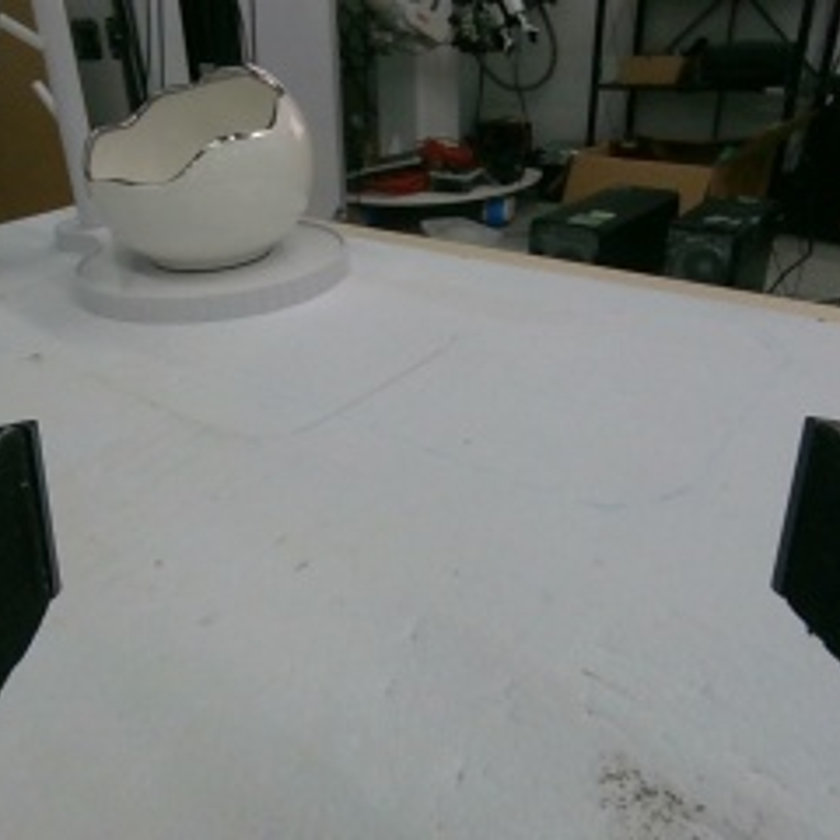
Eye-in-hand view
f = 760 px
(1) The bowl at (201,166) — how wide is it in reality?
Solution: Best guess: 4.9 in.
